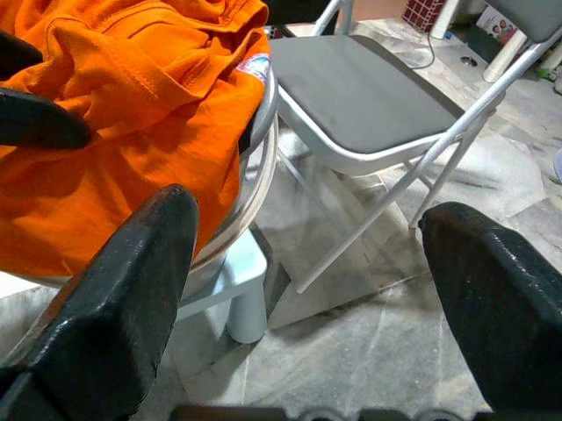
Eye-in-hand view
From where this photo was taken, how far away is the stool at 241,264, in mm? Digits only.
586
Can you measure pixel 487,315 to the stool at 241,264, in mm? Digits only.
531
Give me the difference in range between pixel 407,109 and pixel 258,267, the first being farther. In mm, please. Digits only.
109
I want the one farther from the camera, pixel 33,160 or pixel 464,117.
pixel 464,117
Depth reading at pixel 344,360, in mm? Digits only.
799
